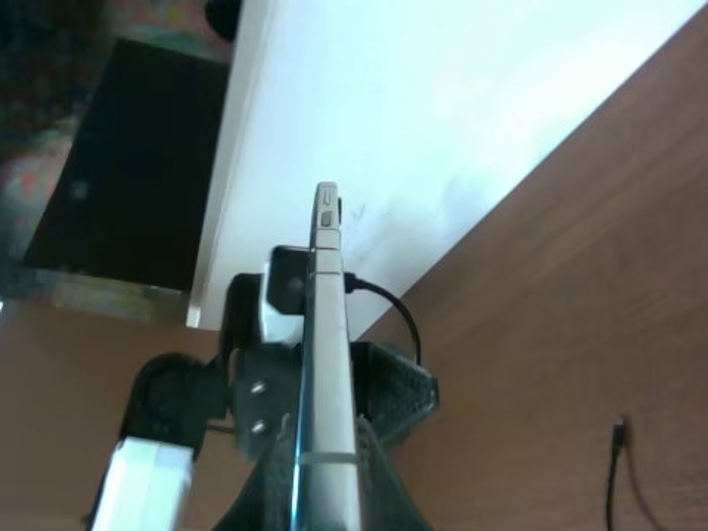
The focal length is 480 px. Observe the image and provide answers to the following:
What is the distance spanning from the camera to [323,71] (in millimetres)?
506

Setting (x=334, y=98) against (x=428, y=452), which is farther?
(x=428, y=452)

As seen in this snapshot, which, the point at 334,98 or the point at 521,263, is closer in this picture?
the point at 334,98

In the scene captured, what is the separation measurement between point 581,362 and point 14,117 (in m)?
2.917

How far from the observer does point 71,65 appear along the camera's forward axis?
2.663 metres

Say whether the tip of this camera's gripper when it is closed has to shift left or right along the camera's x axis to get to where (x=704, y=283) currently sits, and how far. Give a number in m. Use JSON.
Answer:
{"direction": "right", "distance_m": 0.278}

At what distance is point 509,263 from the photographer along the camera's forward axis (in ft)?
2.039

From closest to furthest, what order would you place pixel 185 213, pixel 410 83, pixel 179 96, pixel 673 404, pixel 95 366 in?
pixel 673 404 → pixel 410 83 → pixel 95 366 → pixel 185 213 → pixel 179 96

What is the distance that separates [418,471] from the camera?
72.2 cm

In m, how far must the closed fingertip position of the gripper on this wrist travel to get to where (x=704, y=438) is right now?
0.380

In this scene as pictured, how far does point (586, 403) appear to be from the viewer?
0.462 m

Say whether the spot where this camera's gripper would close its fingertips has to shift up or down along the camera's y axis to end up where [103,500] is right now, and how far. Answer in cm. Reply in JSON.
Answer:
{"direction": "down", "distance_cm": 12.3}

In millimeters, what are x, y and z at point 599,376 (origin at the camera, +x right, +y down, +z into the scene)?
(229, 104, 454)

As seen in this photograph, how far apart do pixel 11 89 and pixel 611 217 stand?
119.57 inches

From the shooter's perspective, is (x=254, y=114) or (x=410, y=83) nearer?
(x=410, y=83)

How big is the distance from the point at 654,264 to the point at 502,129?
23.0 centimetres

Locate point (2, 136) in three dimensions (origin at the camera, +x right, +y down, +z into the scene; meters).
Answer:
(-1.793, -0.658, 2.347)

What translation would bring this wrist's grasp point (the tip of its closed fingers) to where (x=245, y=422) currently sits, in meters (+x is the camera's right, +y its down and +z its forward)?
(-0.058, 0.055, 0.175)

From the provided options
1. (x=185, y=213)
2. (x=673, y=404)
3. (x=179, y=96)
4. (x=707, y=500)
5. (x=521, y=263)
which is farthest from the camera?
(x=179, y=96)

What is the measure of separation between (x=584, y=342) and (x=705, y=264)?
13.2cm

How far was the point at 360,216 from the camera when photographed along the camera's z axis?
0.716 m

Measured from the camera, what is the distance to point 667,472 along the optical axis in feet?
1.231

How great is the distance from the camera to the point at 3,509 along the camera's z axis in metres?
0.776

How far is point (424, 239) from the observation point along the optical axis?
76.5cm

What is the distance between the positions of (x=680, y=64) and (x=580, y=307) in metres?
0.243

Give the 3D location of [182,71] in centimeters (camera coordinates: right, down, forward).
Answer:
(-53.7, -60.6, 146.8)

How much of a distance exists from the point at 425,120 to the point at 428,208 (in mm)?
166
